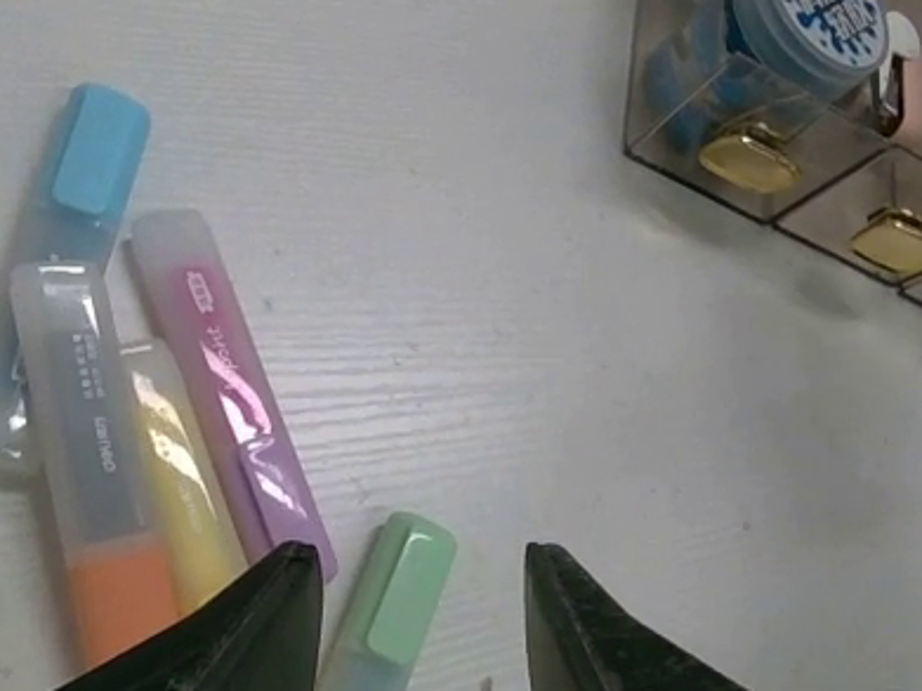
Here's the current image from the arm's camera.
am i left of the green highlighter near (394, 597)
No
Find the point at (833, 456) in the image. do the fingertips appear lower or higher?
Lower
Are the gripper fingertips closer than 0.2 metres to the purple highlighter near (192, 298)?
Yes
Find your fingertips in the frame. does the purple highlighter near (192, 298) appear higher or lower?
Higher
